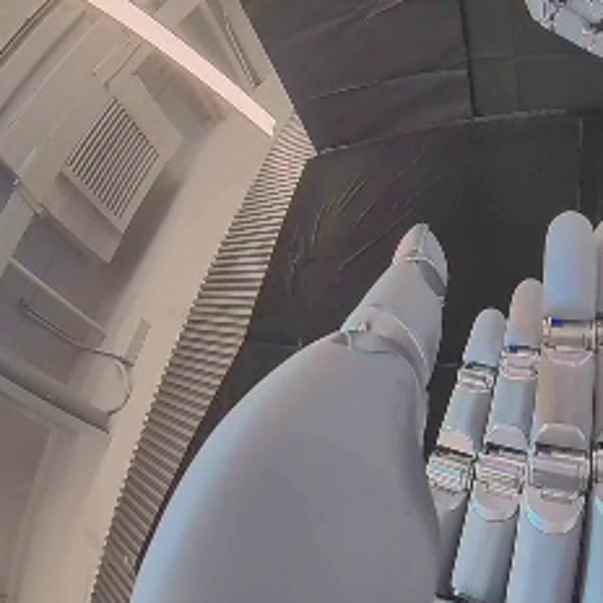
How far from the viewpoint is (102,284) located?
211.4cm

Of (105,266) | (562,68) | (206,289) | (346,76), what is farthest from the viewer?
(105,266)

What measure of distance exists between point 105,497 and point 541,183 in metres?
1.974

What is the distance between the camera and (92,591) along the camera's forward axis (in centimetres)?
124.3

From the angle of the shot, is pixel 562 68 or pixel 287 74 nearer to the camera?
pixel 562 68

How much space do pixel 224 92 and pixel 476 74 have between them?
3.912 ft

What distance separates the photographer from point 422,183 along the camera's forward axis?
1.085 metres

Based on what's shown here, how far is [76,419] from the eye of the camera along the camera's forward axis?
5.793 feet

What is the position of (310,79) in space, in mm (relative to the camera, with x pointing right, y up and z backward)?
(11, 689, -1311)

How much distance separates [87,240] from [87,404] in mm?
743

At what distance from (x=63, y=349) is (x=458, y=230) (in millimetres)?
2226

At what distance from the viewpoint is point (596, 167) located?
2.511 ft

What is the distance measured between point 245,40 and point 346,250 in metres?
2.159

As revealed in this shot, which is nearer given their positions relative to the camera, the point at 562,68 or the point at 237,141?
the point at 562,68

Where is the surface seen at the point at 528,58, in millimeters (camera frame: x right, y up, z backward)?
(676, 671, -911)

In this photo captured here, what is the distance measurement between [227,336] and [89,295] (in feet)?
4.100

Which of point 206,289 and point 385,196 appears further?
point 206,289

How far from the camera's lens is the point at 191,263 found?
1807 millimetres

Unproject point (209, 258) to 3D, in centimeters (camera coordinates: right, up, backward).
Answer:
(-44.5, 17.2, -171.6)

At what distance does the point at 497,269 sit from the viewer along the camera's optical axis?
80.8 cm

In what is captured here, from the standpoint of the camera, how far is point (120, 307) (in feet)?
6.800

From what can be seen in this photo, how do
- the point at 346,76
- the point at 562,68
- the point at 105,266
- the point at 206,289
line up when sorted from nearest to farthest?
the point at 562,68 < the point at 346,76 < the point at 206,289 < the point at 105,266

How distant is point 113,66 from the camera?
1.847m
